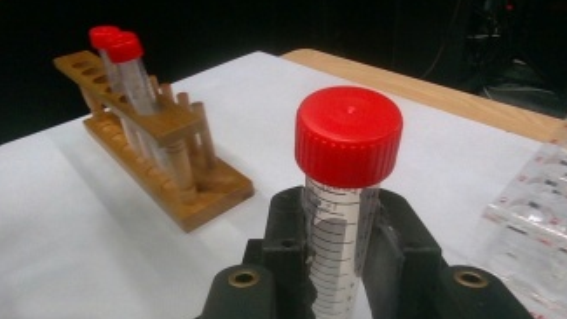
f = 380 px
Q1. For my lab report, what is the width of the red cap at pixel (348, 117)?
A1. 1.6 centimeters

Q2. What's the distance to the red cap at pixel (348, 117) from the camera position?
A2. 6.0 centimeters

